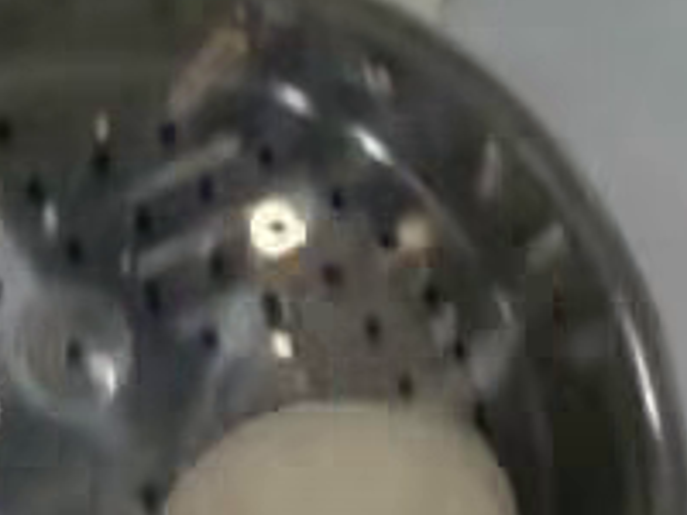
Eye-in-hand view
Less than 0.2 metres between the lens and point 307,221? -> No.
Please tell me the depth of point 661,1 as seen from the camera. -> About 0.660 metres.
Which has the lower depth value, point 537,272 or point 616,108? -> Point 537,272.
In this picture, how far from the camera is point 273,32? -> About 0.343 metres.
